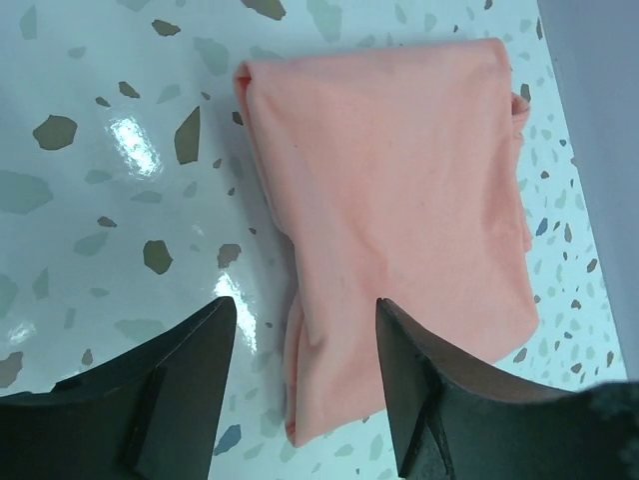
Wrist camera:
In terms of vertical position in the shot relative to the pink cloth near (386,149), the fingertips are further down.
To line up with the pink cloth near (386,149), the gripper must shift right.
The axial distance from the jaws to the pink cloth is 0.12 meters.
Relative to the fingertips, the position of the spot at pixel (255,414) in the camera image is lower.
